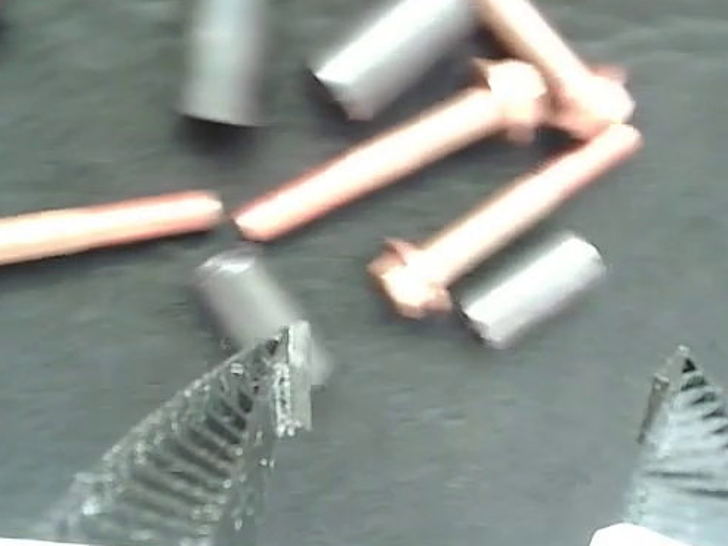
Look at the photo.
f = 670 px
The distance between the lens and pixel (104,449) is 0.160 m.
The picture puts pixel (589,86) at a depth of 0.151 m.
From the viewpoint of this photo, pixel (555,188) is 0.157 m away.
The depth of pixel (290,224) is 0.151 m.
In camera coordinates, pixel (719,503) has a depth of 0.082 m.
